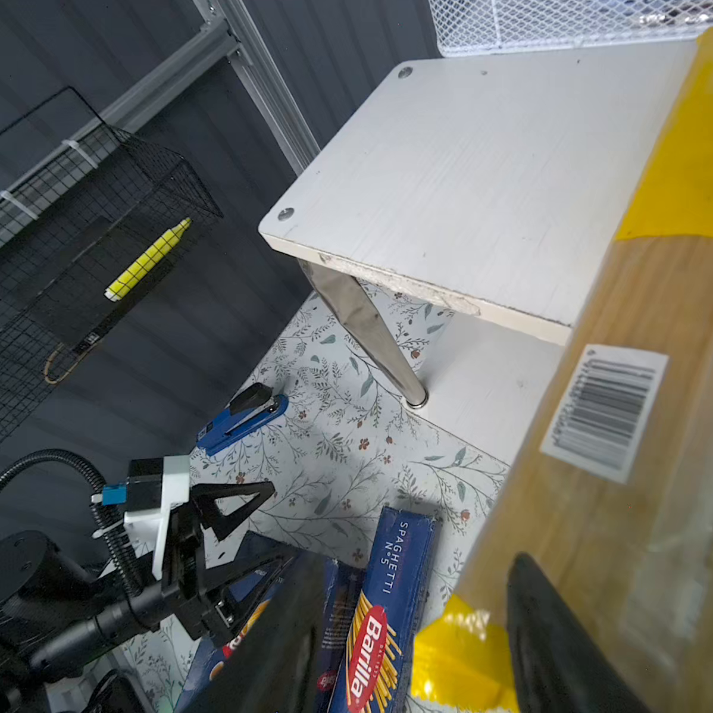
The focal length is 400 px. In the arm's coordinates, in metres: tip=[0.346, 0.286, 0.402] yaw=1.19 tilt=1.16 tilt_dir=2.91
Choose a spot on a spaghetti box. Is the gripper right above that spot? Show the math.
Spaghetti box: pixel (371, 689)
Going straight down, the gripper lands at: (442, 595)
Error right in the picture: about -0.160 m
Error up in the picture: about -0.022 m
Picture right, in the arm's axes = (cos(yaw), sin(yaw)) = (cos(1.19), sin(1.19)) = (0.372, 0.928)
Picture up, in the arm's axes = (-sin(yaw), cos(yaw)) = (-0.928, 0.372)
Move = error right * picture right + error up * picture up = -0.160 * (0.372, 0.928) + (-0.022) * (-0.928, 0.372) = (-0.039, -0.157) m
Goal = tip + move = (0.346, 0.286) + (-0.039, -0.157) = (0.307, 0.129) m
Length of the move = sqrt((-0.039)^2 + (-0.157)^2) = 0.162 m
Lined up (within 0.02 m)? 0.162 >= 0.02, so no
